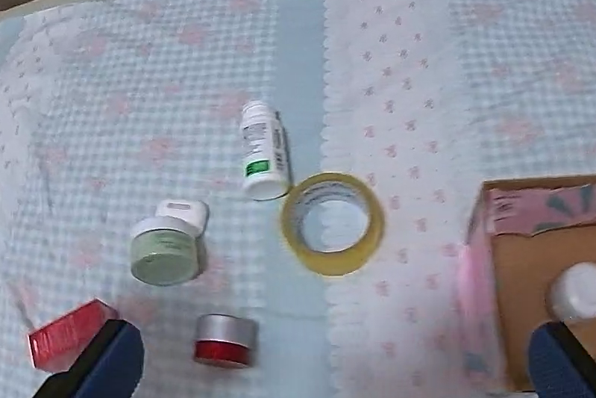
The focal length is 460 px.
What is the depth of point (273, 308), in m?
0.419
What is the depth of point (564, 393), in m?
0.087
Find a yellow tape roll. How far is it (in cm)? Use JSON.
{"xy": [331, 234], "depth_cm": 45.0}
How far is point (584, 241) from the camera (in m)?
0.412
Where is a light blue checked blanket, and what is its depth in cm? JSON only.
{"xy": [405, 104], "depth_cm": 51.0}
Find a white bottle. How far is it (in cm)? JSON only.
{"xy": [266, 160], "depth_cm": 44.7}
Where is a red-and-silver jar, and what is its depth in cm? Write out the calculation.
Position in the image: (224, 340)
Edges: (195, 336), (256, 345)
Span in the image = √((256 − 195)² + (345 − 336)²) = 62 px
Real span ≈ 5.4 cm
Distance = focal length × real span ÷ span in the image = 460 × 5.4 ÷ 62 = 40.1 cm
